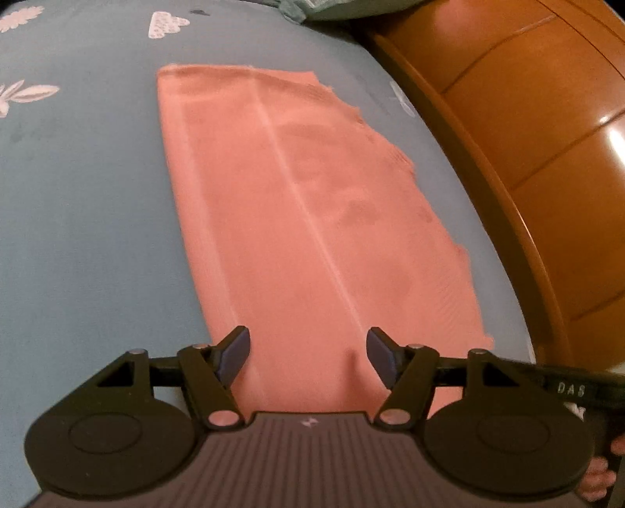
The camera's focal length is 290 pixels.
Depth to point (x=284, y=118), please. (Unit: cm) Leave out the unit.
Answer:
29.0
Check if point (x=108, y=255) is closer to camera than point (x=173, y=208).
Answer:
Yes
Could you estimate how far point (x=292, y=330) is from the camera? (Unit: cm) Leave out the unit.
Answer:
20.1
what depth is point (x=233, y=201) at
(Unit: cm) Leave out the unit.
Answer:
22.3
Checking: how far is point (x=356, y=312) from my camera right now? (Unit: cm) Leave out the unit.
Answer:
22.7
